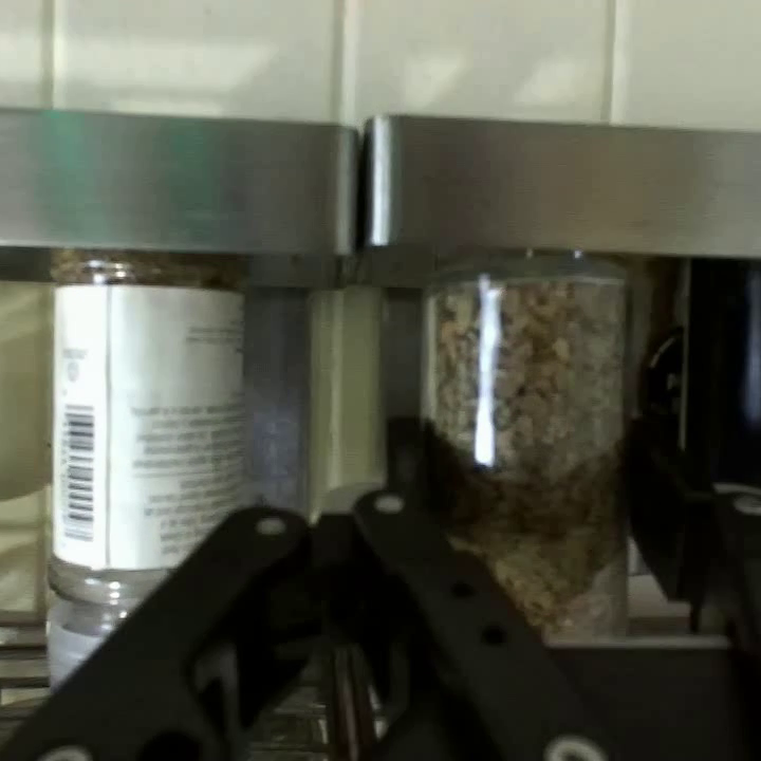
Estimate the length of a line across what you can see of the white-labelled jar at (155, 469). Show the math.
Actual span ~ 4.0 cm
Opposite edges: (52, 467), (245, 471)
Apparent span = sqrt((245 - 52)**2 + (471 - 467)**2) = 193 px
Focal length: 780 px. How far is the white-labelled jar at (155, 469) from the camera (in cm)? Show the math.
Depth = focal length * actual span / apparent span = 780 * 4.0 / 193 = 16.2 cm
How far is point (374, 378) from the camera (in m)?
0.235
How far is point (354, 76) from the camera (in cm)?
22.9
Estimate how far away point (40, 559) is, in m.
0.229
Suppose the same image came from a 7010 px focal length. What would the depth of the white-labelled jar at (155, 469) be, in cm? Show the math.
Depth = focal length * actual span / apparent span = 7010 * 4.0 / 193 = 145.3 cm
